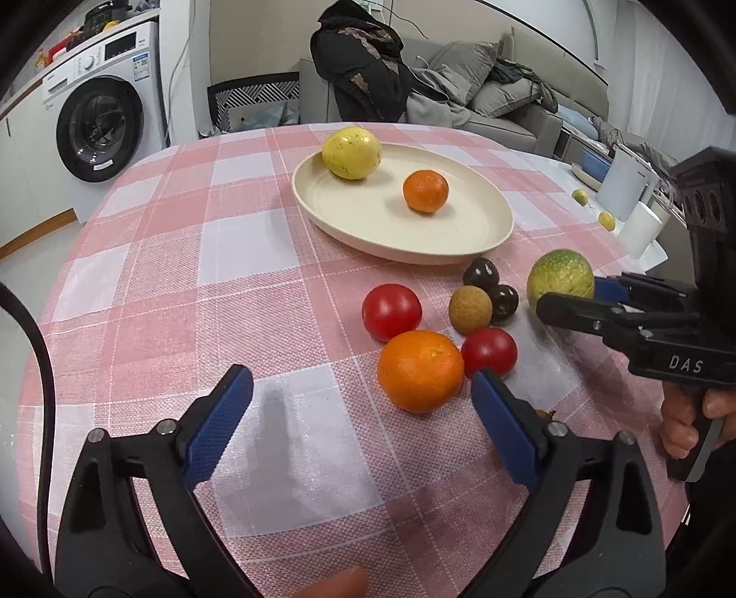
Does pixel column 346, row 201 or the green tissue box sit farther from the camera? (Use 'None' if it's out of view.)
None

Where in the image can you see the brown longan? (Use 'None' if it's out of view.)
column 470, row 309

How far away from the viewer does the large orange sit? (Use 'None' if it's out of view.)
11.2 centimeters

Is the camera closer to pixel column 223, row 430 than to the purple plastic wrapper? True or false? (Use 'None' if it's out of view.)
None

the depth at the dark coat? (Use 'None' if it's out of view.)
68.7 centimeters

